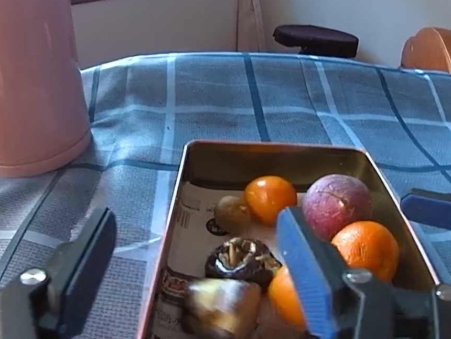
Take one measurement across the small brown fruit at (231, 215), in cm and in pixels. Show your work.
Real span ≈ 2.5 cm
Endpoints: (216, 223), (248, 207)
Span in pixels = √((248 − 216)² + (223 − 207)²) = 36 px
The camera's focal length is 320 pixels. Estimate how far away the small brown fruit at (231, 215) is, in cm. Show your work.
Distance from the camera = focal length × real span ÷ span in pixels = 320 × 2.5 ÷ 36 = 22.2 cm
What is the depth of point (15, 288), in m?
0.066
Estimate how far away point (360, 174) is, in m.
0.235
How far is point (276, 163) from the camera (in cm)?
25.3
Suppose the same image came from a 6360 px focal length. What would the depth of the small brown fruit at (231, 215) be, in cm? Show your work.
Distance from the camera = focal length × real span ÷ span in pixels = 6360 × 2.5 ÷ 36 = 441.7 cm
